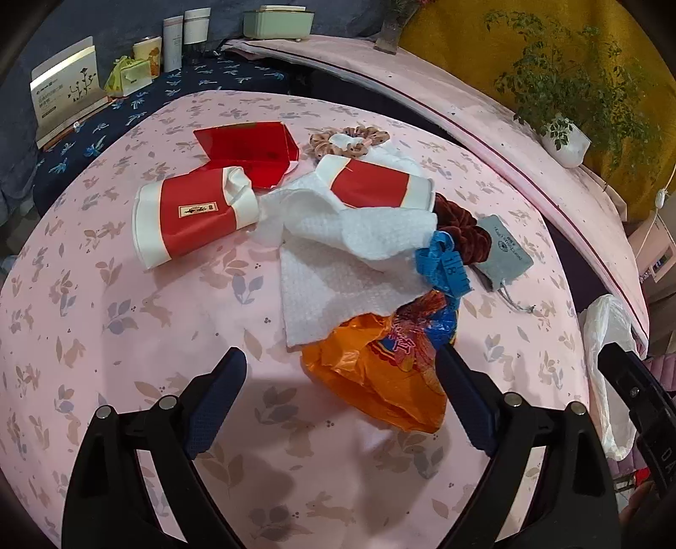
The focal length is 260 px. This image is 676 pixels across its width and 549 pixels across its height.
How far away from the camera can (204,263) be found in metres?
0.165

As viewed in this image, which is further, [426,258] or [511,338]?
[511,338]

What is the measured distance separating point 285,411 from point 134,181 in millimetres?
263

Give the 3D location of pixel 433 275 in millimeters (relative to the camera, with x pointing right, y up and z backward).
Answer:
(49, -1, -128)

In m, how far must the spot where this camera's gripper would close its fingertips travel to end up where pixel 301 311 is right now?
0.041

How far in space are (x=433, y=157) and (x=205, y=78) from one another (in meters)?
0.568

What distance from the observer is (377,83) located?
39.4 centimetres

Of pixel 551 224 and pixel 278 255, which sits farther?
pixel 551 224

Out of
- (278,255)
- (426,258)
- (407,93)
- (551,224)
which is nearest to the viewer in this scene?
(426,258)

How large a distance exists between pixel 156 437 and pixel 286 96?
46.4 centimetres

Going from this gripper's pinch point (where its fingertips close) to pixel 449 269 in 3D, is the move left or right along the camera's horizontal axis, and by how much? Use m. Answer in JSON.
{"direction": "right", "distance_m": 0.058}

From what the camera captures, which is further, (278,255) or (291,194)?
(278,255)

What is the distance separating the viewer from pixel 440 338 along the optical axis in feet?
0.502

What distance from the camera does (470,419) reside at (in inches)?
2.86

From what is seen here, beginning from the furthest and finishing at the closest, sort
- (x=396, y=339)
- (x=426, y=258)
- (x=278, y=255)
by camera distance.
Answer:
1. (x=278, y=255)
2. (x=396, y=339)
3. (x=426, y=258)

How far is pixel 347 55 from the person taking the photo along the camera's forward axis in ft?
1.660

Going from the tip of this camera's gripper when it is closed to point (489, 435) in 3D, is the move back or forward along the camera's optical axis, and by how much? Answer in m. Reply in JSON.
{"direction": "back", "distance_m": 0.072}

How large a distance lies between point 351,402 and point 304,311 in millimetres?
69

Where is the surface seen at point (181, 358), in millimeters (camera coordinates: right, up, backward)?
(-94, -50, -129)

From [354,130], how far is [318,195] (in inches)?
6.47

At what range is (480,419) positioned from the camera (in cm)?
6.6

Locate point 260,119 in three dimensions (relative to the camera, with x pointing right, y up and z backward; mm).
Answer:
(-104, 204, -288)

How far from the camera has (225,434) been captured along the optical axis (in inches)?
4.48

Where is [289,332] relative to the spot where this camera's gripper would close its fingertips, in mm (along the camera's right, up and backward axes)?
(-30, -1, -24)

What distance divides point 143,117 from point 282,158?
1.189 feet

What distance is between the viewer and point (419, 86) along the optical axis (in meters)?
0.387

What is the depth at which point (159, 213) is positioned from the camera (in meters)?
0.135
